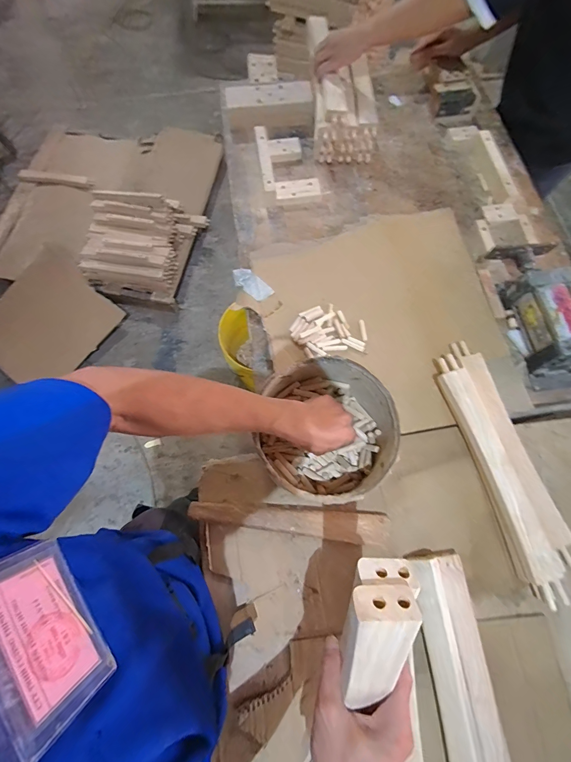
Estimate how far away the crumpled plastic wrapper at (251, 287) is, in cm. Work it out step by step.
Edge pixels: (234, 269), (267, 298)
Real size ≈ 10.1 cm
Size in pixels = √((267 − 234)² + (298 − 269)²) = 44 px
Focal length ≈ 340 px
Depth = focal length × real size / size in pixels = 340 × 10.1 / 44 = 78.0 cm
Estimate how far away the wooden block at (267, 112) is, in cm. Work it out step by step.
Edge pixels: (221, 114), (313, 105)
Real size ≈ 25.3 cm
Size in pixels = √((313 − 221)² + (114 − 105)²) = 92 px
Depth = focal length × real size / size in pixels = 340 × 25.3 / 92 = 93.5 cm
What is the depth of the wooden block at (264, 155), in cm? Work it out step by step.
Edge pixels: (260, 126), (270, 192)
Real size ≈ 16.9 cm
Size in pixels = √((270 − 260)² + (192 − 126)²) = 67 px
Depth = focal length × real size / size in pixels = 340 × 16.9 / 67 = 85.8 cm
